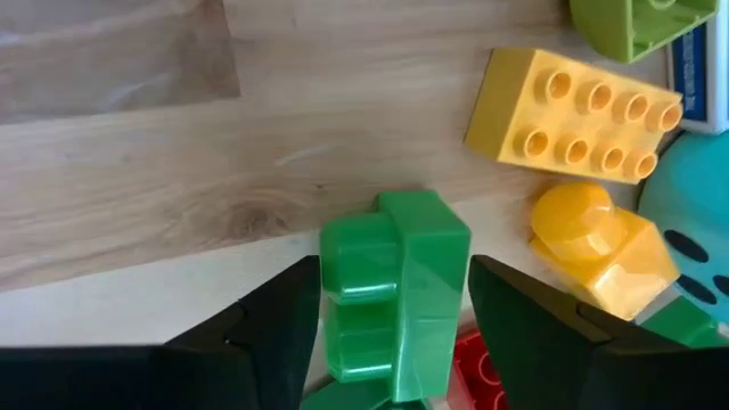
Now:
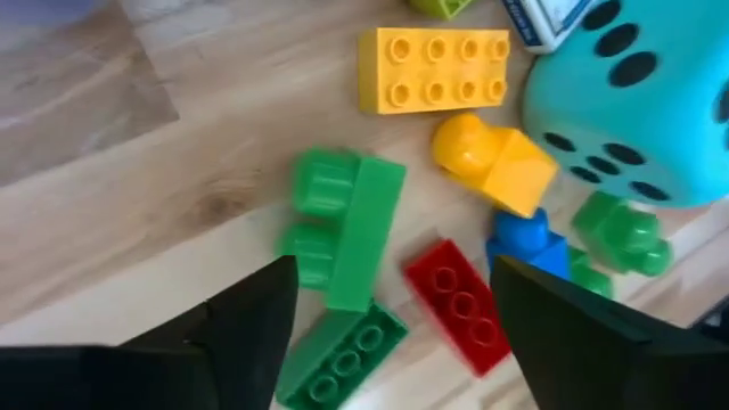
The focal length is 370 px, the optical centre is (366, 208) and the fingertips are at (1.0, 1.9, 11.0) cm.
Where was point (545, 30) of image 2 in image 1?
[721, 106]
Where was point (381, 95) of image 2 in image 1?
[508, 137]
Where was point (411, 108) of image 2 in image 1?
[539, 164]
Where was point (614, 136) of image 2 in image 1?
out of view
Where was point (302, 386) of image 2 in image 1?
out of view
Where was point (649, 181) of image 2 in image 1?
out of view
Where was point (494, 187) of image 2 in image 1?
[602, 286]
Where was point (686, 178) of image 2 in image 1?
out of view
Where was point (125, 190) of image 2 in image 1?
[144, 171]
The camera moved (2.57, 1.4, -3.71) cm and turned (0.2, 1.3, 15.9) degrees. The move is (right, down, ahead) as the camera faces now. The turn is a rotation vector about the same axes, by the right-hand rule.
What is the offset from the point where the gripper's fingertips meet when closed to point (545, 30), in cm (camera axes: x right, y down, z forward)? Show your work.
In image 1: (721, 106)
Lens distortion: small
With the camera's turn undone = (721, 106) rotated by (-0.2, -1.3, -15.9) degrees = (665, 19)
Disparity in x = 665 - 545 = 120 px
Pixels from centre = 665 - 366 = 299 px
Depth = (focal length * move right - pixels from centre * move ahead) / disparity = (370 * 2.57 - 299 * (-3.71)) / 120 = (950.9 - (-1109.29)) / 120 = 2060.19 / 120 = 17.2 cm
Right of the camera = (x - centre x) * depth / focal length = (545 - 366) * 17.2 / 370 = 8.3 cm
Down from the camera = (y - centre y) * depth / focal length = (30 - 208) * 17.2 / 370 = -8.3 cm
Offset = (right, down, depth) - fingertips = (8.3, -8.3, 17.2) - (1.0, 1.9, 11.0) = (7.3, -10.2, 6.2) cm
Between the fingers? no
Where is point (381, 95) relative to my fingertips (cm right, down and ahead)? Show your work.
In image 1: (508, 137)
Lens distortion: small
With the camera's turn undone = (508, 137) rotated by (-0.2, -1.3, -15.9) degrees = (474, 104)
Disparity in x = 474 - 381 = 93 px
Pixels from centre = 474 - 366 = 108 px
Depth = (focal length * move right - pixels from centre * move ahead) / disparity = (370 * 2.57 - 108 * (-3.71)) / 93 = (950.9 - (-400.68)) / 93 = 1351.58 / 93 = 14.5 cm
Right of the camera = (x - centre x) * depth / focal length = (381 - 366) * 14.5 / 370 = 0.6 cm
Down from the camera = (y - centre y) * depth / focal length = (95 - 208) * 14.5 / 370 = -4.4 cm
Offset = (right, down, depth) - fingertips = (0.6, -4.4, 14.5) - (1.0, 1.9, 11.0) = (-0.4, -6.3, 3.5) cm
Between the fingers? no
